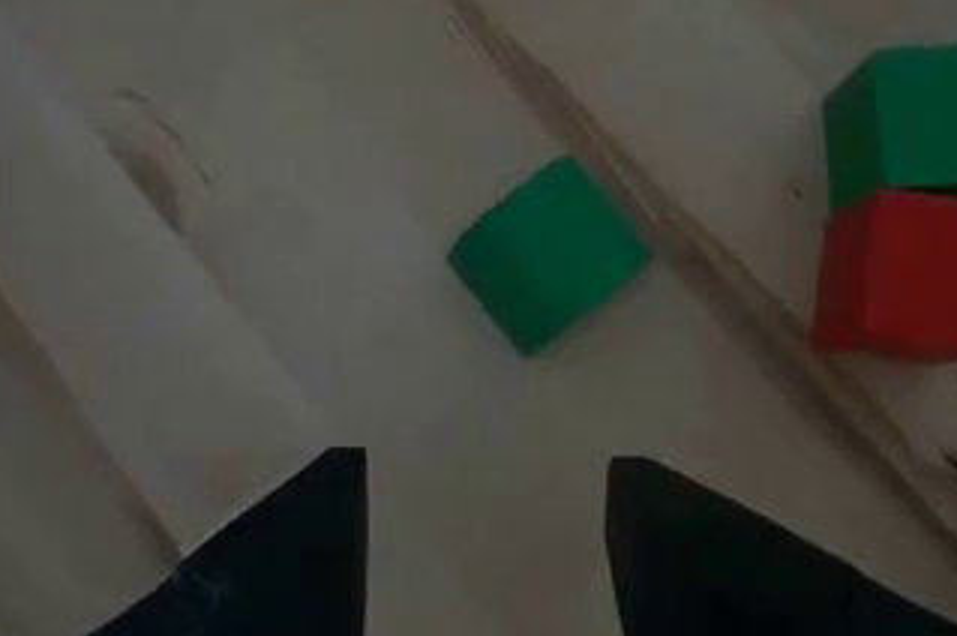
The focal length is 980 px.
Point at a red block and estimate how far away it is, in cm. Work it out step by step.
Position in the image: (919, 250)
Edge pixels: (910, 359), (925, 197)
Apparent size = sqrt((925 - 910)^2 + (359 - 197)^2) = 163 px
Actual size ≈ 3.3 cm
Depth = focal length * actual size / apparent size = 980 * 3.3 / 163 = 19.8 cm
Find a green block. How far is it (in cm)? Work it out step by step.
Position in the image: (547, 256)
Edge pixels: (483, 307), (609, 206)
Apparent size = sqrt((609 - 483)^2 + (307 - 206)^2) = 161 px
Actual size ≈ 3.6 cm
Depth = focal length * actual size / apparent size = 980 * 3.6 / 161 = 21.9 cm
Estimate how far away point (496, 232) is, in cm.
21.7
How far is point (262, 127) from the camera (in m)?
0.241
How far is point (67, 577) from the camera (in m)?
0.232
